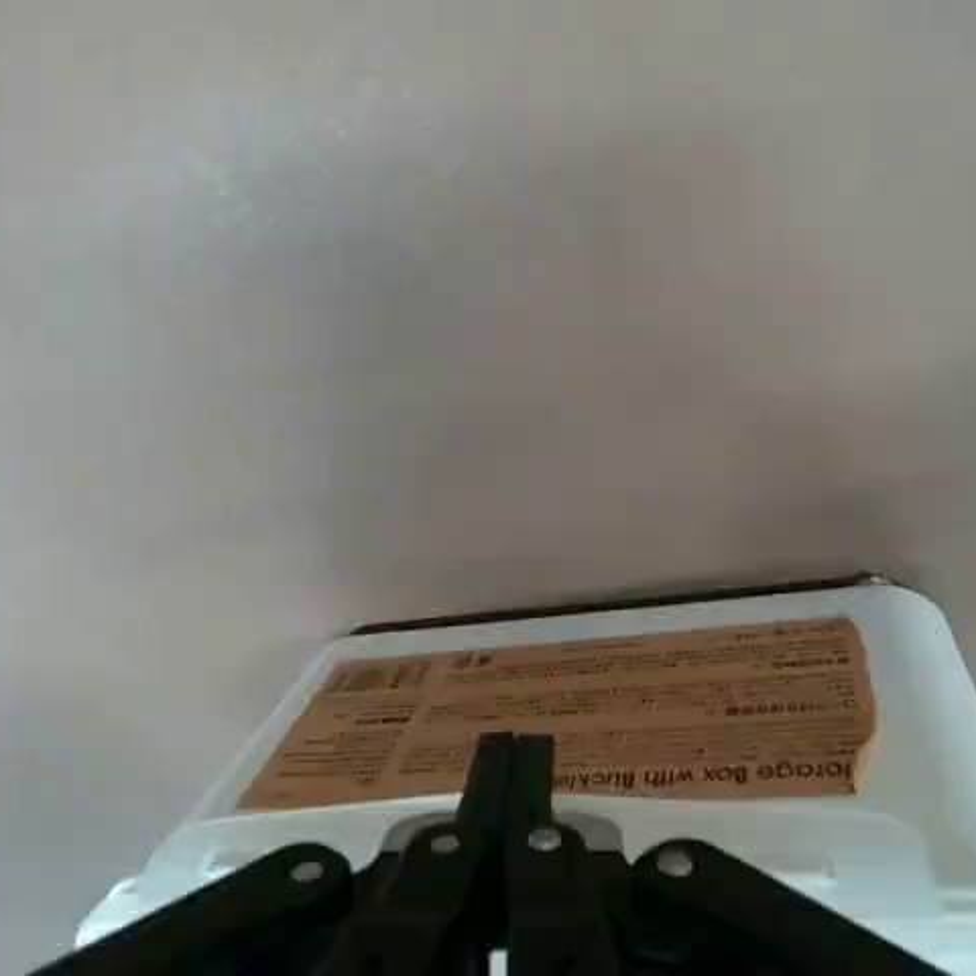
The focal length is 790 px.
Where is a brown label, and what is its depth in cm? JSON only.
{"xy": [720, 712], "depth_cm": 18.2}
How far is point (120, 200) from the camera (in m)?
0.211
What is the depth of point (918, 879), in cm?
12.9
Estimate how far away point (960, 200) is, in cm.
17.2
